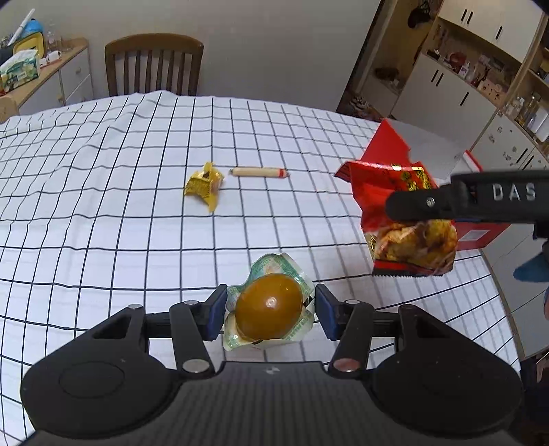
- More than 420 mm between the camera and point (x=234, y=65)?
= Yes
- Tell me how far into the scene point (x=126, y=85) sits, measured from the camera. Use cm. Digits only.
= 89.1
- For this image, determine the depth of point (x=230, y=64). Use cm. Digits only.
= 99.4
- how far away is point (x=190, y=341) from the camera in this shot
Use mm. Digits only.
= 71
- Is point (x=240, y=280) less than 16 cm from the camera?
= No
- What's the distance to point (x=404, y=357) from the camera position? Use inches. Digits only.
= 2.3
